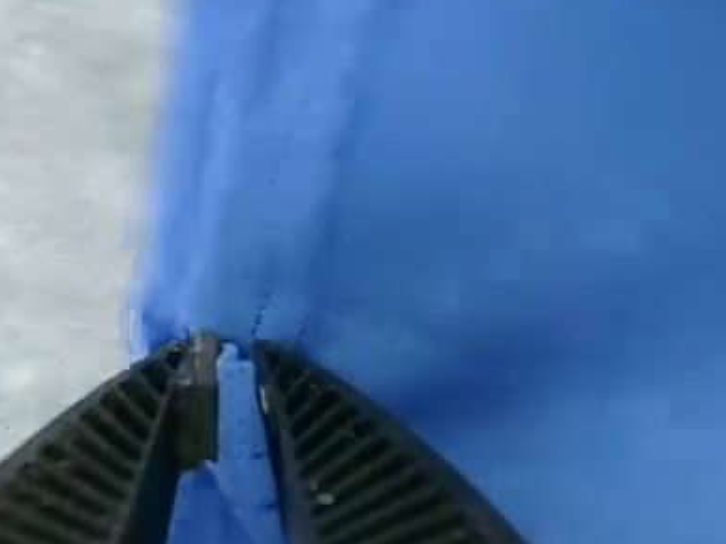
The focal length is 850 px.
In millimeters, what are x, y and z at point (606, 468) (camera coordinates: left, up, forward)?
(-36, -29, 137)

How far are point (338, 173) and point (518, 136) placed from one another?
0.026m

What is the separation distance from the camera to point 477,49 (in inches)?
4.70

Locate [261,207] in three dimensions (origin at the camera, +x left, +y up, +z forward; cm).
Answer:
(1.5, 0.9, 12.2)

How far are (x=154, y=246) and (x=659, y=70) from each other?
0.252 feet

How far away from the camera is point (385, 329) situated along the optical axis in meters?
0.131

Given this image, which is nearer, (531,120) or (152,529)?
(152,529)

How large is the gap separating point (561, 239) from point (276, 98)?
1.81 inches

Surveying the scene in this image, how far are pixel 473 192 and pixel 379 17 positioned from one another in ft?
0.093

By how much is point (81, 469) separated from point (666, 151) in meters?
0.089

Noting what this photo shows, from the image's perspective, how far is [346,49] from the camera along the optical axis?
0.118 meters

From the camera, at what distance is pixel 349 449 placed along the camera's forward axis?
0.102 meters

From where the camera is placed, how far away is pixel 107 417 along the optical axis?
0.103 metres

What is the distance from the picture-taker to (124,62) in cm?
12.0

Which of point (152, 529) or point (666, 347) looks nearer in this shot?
point (152, 529)

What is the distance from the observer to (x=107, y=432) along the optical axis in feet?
0.335

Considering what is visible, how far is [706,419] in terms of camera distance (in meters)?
0.136

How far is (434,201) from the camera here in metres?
0.125

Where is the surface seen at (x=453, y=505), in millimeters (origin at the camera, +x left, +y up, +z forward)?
(-9, -24, 94)

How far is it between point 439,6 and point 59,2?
5.4cm
